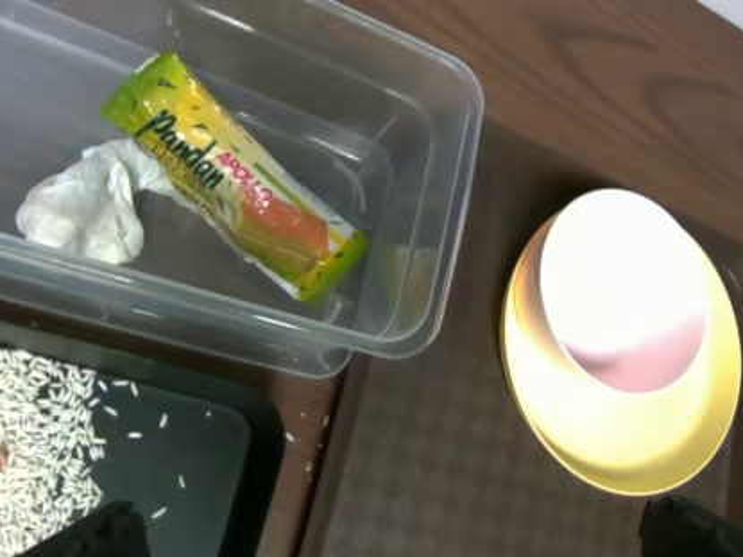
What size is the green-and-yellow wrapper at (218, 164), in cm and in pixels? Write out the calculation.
Physical span ≈ 13.3 cm
Edges: (129, 79), (338, 278)
Span in the image = √((338 − 129)² + (278 − 79)²) = 289 px
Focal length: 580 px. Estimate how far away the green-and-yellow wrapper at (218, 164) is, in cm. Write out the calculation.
Depth = focal length × physical span ÷ span in the image = 580 × 13.3 ÷ 289 = 26.7 cm
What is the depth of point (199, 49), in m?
0.280
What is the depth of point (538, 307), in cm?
31.2
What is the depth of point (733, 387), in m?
0.387
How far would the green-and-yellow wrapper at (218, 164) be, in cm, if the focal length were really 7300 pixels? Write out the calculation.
Depth = focal length × physical span ÷ span in the image = 7300 × 13.3 ÷ 289 = 336.0 cm
